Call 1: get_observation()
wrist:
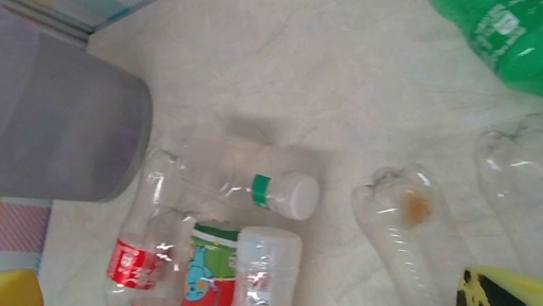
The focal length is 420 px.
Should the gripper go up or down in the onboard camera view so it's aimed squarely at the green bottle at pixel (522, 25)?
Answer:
up
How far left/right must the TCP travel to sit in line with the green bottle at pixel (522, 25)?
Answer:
6.5 inches to the right
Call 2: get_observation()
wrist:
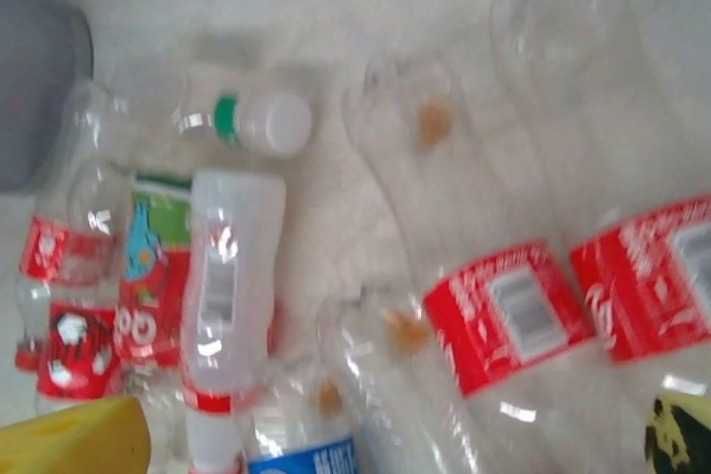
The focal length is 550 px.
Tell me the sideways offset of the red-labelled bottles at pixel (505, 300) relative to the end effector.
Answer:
1.7 inches to the right
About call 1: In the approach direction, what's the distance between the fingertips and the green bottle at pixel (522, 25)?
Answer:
7.1 inches
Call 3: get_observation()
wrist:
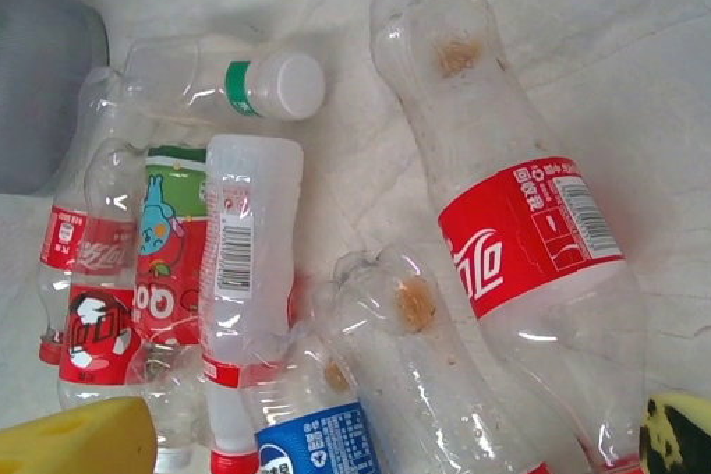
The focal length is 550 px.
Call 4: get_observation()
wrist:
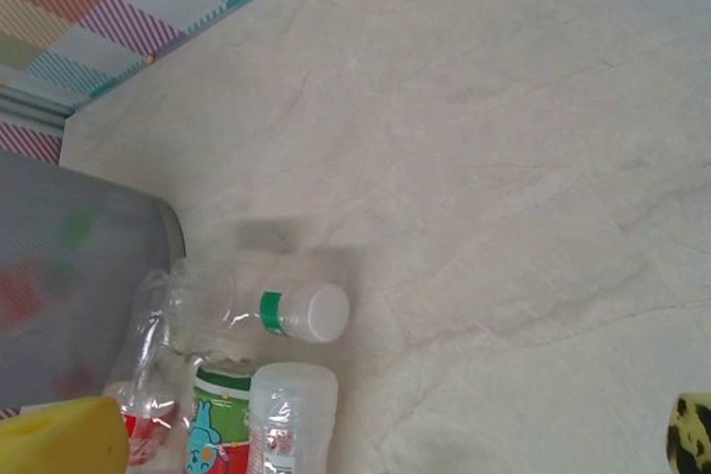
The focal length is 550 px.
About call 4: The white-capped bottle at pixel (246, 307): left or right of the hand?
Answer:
left
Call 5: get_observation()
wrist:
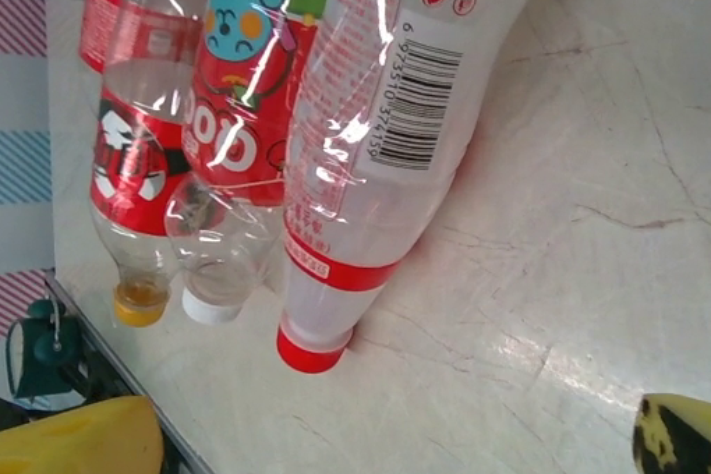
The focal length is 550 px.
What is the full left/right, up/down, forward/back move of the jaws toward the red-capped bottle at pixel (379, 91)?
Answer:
0.1 inches to the left, then 1.5 inches up, then 3.0 inches forward
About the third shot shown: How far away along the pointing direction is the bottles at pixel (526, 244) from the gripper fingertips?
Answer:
4.0 inches
